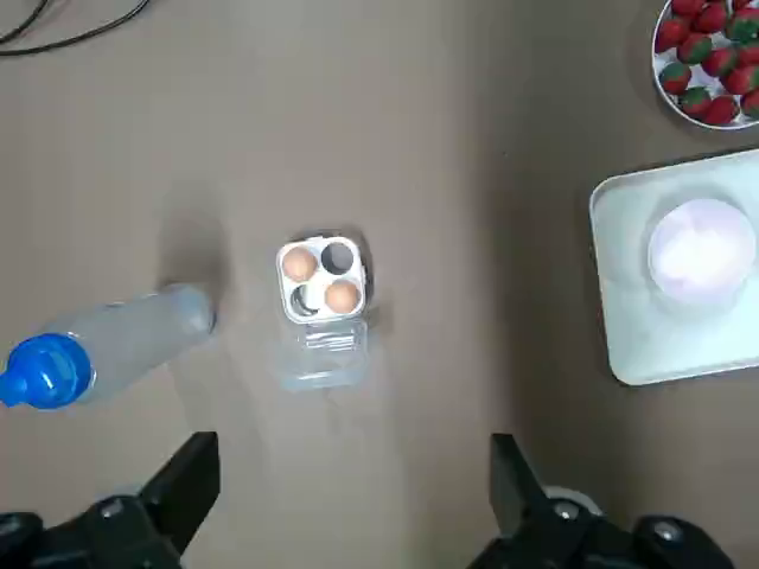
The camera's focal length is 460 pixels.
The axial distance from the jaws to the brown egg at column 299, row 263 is 40.6 centimeters.
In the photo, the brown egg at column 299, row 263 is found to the left of the gripper.
